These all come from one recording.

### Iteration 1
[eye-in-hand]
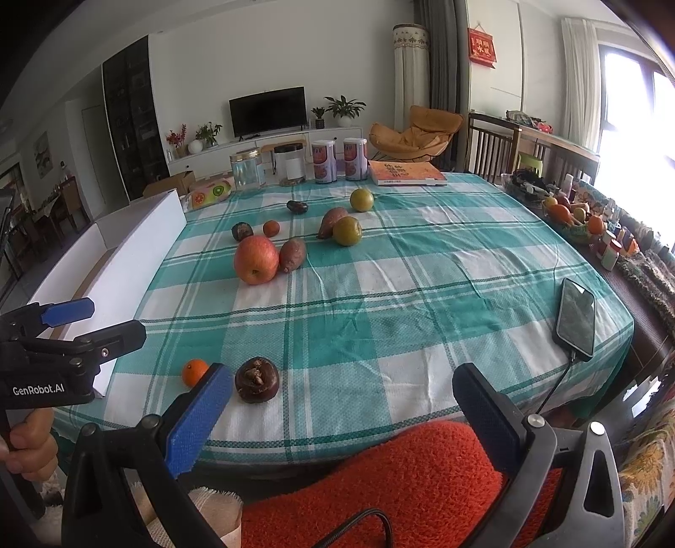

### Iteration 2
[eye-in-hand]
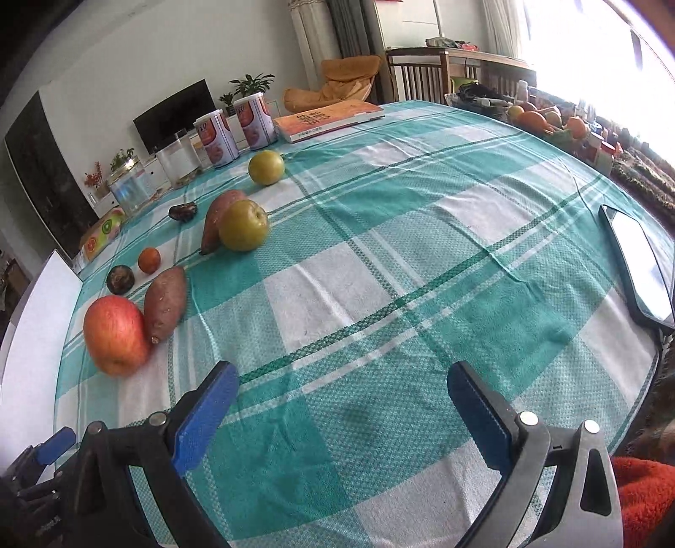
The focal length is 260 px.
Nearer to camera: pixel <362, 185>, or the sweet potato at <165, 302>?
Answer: sweet potato at <165, 302>
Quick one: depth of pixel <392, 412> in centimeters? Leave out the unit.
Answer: 12.3
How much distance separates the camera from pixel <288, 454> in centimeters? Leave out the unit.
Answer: 11.7
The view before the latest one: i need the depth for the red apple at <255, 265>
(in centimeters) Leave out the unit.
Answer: 33.6
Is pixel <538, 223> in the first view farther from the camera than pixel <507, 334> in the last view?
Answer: yes
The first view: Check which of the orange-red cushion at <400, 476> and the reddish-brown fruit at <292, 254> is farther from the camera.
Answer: reddish-brown fruit
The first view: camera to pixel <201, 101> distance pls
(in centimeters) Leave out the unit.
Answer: 208.3
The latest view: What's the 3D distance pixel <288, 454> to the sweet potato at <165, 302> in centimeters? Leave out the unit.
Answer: 15.0
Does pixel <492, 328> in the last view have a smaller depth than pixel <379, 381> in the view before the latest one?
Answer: yes
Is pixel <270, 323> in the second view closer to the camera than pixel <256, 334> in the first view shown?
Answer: yes
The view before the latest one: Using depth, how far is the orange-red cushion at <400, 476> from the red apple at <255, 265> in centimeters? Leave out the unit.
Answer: 29.6
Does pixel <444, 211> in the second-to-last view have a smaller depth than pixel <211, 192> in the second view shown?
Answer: no
